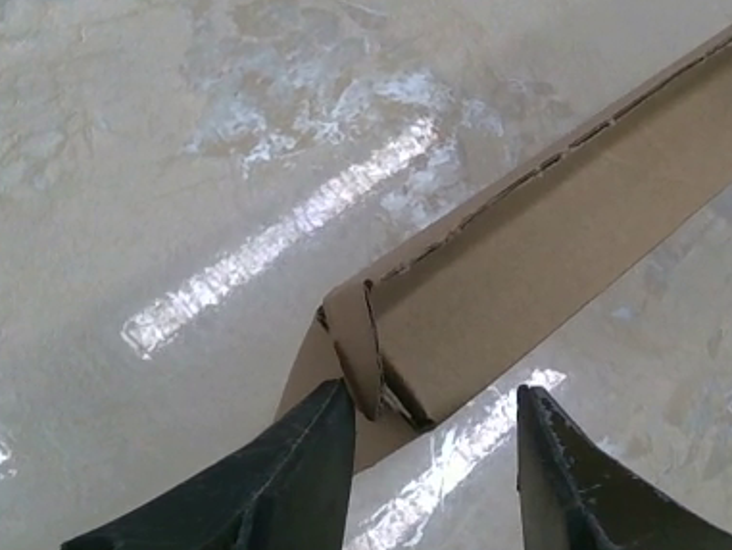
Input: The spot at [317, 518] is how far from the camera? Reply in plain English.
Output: From the viewpoint of this photo, the spot at [317, 518] is 11.1 cm away.
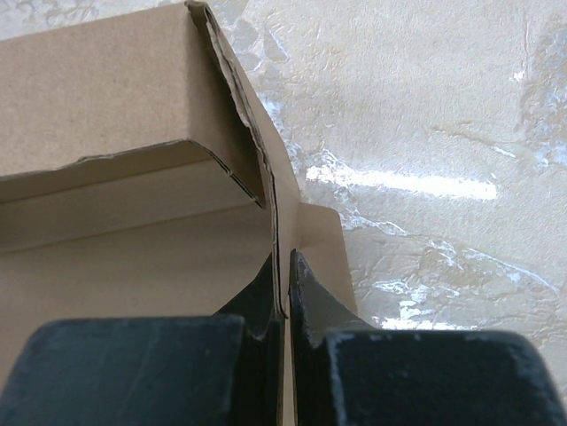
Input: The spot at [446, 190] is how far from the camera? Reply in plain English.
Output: From the viewpoint of this photo, the spot at [446, 190] is 18.3 cm away.
